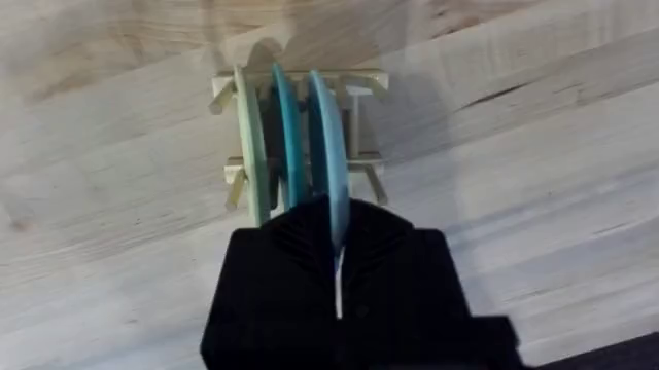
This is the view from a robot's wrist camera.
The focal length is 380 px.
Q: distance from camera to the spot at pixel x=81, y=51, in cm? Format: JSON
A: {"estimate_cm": 26}
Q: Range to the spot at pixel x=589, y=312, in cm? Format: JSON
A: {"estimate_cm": 42}
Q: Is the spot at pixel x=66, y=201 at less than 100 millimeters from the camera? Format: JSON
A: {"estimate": false}
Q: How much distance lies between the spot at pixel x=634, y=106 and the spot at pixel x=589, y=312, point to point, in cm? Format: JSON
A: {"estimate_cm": 24}
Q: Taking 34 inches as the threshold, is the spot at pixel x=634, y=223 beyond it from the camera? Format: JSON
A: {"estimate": false}
